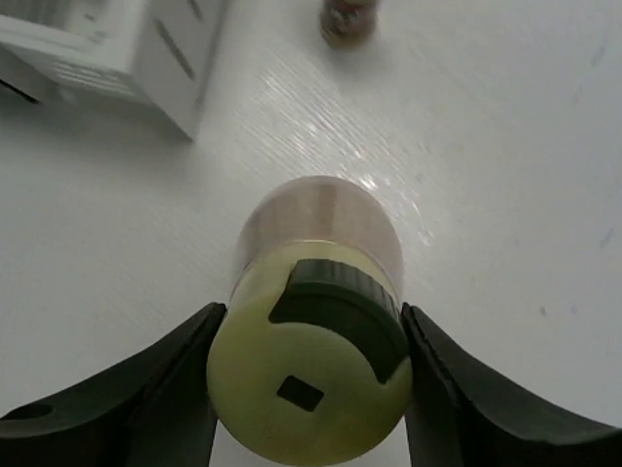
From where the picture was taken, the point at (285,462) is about 5 inches away.
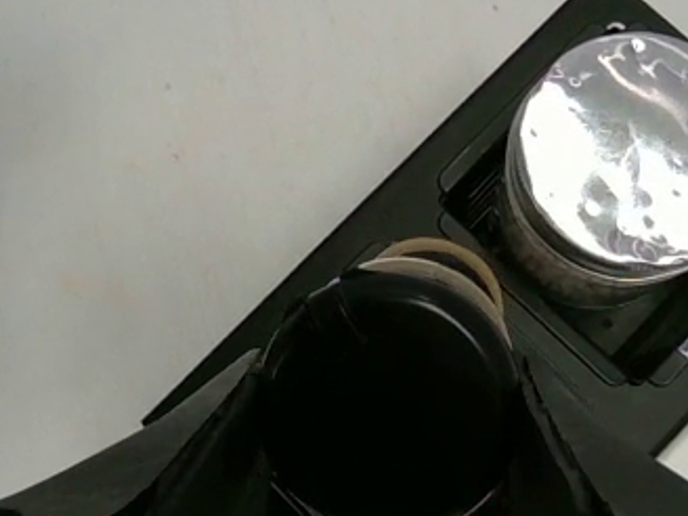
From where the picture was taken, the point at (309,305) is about 5 inches away.
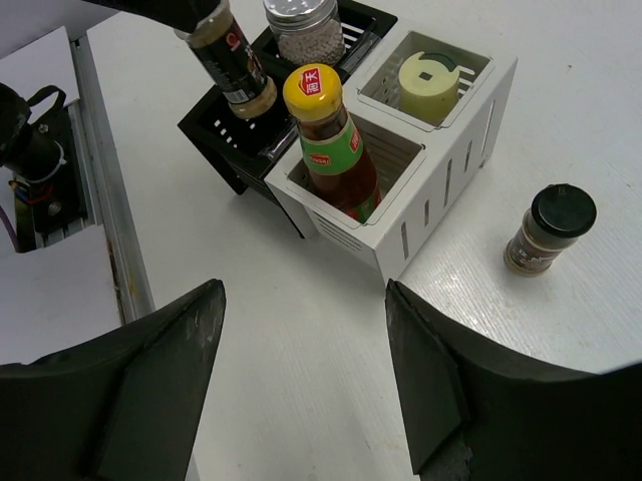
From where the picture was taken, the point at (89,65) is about 25 inches away.
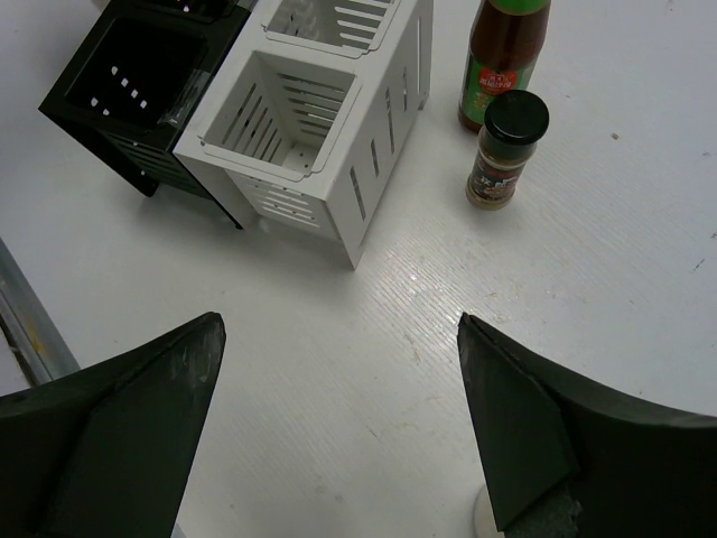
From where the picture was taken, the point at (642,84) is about 15 inches away.
